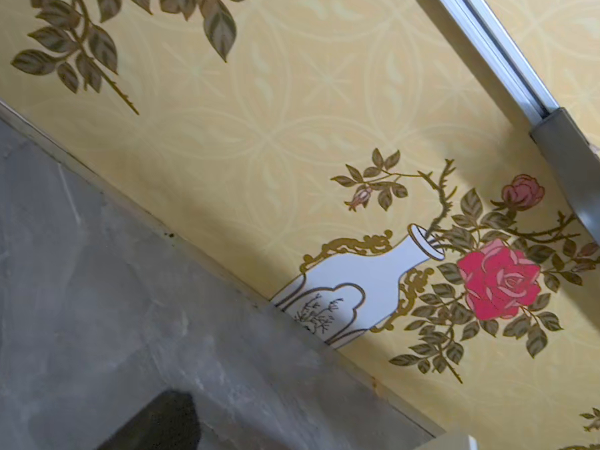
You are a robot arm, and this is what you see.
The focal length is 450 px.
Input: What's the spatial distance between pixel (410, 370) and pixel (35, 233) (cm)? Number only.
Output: 48.8
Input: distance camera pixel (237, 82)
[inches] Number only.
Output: 17.9
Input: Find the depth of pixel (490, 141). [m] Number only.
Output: 0.437
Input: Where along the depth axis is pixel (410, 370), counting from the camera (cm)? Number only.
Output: 67.2
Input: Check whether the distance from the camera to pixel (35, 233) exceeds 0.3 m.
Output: yes
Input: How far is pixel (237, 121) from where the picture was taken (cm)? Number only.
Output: 48.1
